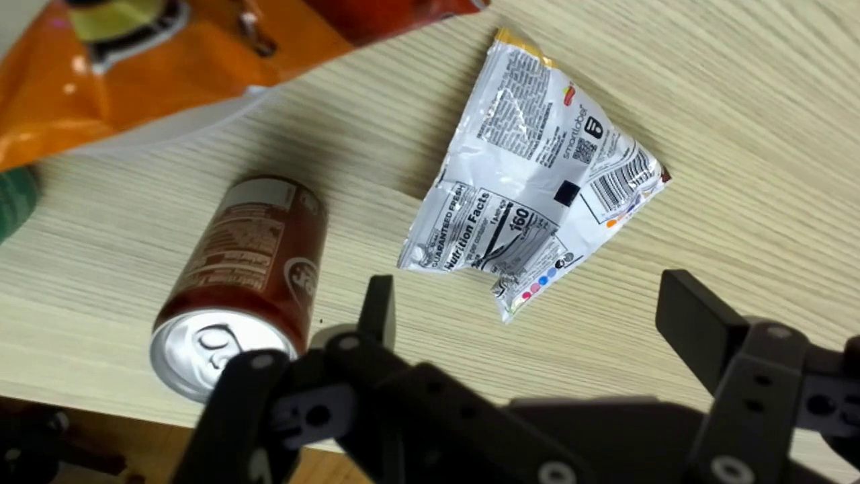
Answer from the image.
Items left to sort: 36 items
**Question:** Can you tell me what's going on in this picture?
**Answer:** A black gripper is held over a pale wood-grain table with a snack packet, a dark red can and a shiny orange package on it.

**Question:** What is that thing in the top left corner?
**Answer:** It's a shiny orange package, only partly in view.

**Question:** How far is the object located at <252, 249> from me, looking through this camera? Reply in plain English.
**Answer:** Roughly 19.9 cm.

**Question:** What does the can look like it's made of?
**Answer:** Metal, probably aluminum

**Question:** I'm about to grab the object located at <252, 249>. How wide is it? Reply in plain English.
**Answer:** Maybe 5.6 cm.

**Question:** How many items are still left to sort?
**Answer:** There are 36 items left to sort.

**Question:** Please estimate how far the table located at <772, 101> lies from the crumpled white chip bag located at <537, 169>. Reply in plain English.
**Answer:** Around 13.3 cm.

